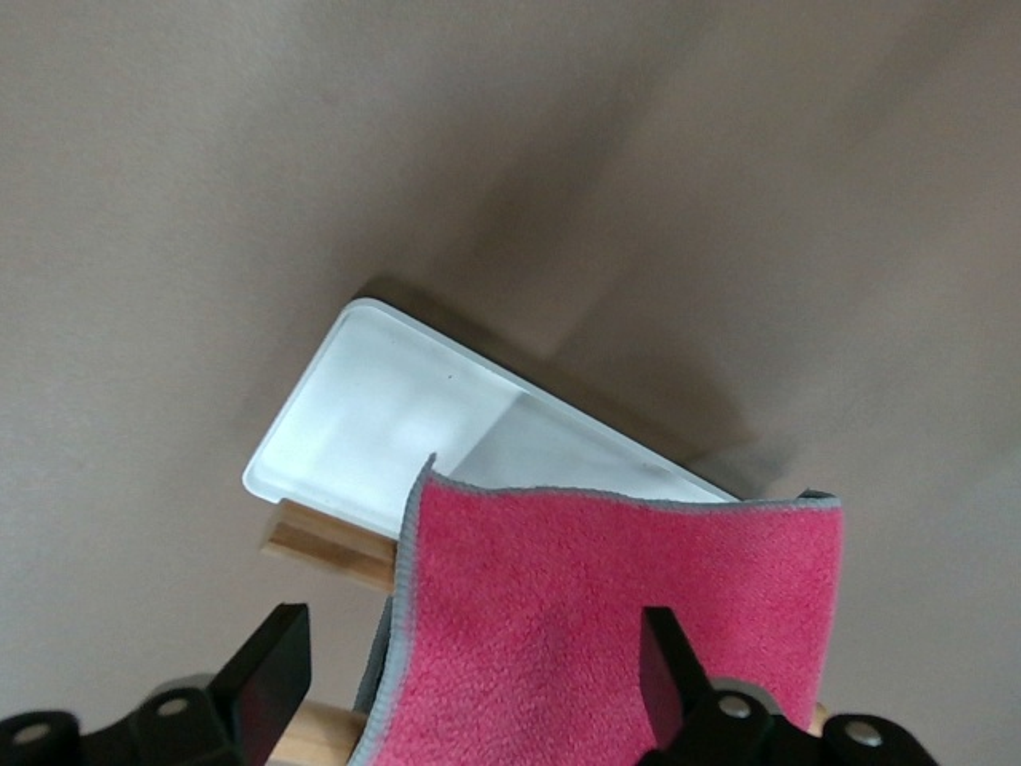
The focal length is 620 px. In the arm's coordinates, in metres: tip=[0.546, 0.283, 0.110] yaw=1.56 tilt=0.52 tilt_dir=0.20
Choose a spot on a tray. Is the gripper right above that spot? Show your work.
Tray: pixel (399, 420)
Spot straight below the gripper: (475, 605)
Error right in the image ≈ -0.025 m
Error up in the image ≈ -0.014 m (measured parallel to the ground, though from here the point appears above the landing spot)
Image right, in the arm's axes = (cos(yaw), sin(yaw)) = (cos(1.56), sin(1.56)) = (0.011, 1.000)
Image up, in the arm's axes = (-sin(yaw), cos(yaw)) = (-1.000, 0.011)
Move = error right × image right + error up × image up = -0.025 × (0.011, 1.000) + (-0.014) × (-1.000, 0.011) = (0.014, -0.025) m
Goal = tip + move = (0.546, 0.283) + (0.014, -0.025) = (0.560, 0.258) m
Length of the move = √(0.014² + (-0.025)²) = 0.029 m
Lined up (within 0.02 m)? 0.029 ≥ 0.02, so no
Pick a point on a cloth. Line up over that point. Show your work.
Cloth: pixel (624, 615)
Spot straight below the gripper: (475, 605)
Error right in the image ≈ 0.047 m
Error up in the image ≈ -0.026 m
Image right, in the arm's axes = (cos(yaw), sin(yaw)) = (cos(1.56), sin(1.56)) = (0.011, 1.000)
Image up, in the arm's axes = (-sin(yaw), cos(yaw)) = (-1.000, 0.011)
Move = error right × image right + error up × image up = 0.047 × (0.011, 1.000) + (-0.026) × (-1.000, 0.011) = (0.027, 0.047) m
Goal = tip + move = (0.546, 0.283) + (0.027, 0.047) = (0.573, 0.330) m
Length of the move = √(0.027² + 0.047²) = 0.054 m
Lined up before moving (within 0.02 m)? 0.054 ≥ 0.02, so no
